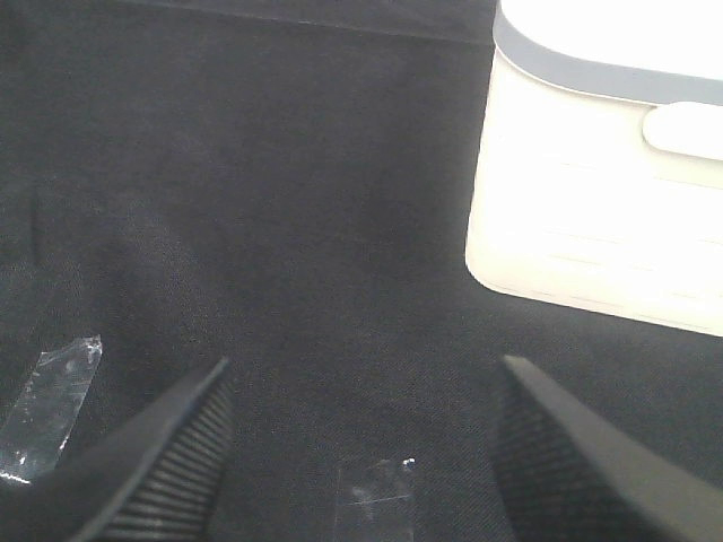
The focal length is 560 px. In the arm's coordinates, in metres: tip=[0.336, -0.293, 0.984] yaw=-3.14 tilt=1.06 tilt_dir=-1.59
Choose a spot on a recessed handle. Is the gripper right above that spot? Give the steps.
Recessed handle: at (691, 129)
Spot straight below the gripper: below the picture
Gap right in the picture ~ 0.162 m
Gap up in the picture ~ 0.165 m
Picture right, in the arm's axes = (cos(yaw), sin(yaw)) = (cos(-3.14), sin(-3.14)) = (-1.000, -0.002)
Picture up, in the arm's axes = (-sin(yaw), cos(yaw)) = (0.002, -1.000)
Move = gap right * picture right + gap up * picture up = 0.162 * (-1.000, -0.002) + 0.165 * (0.002, -1.000) = (-0.162, -0.165) m
Goal = tip + move = (0.336, -0.293) + (-0.162, -0.165) = (0.174, -0.458) m
Length of the move = sqrt((-0.162)**2 + (-0.165)**2) = 0.231 m
Lined up (within 0.02 m)? 0.231 >= 0.02, so no
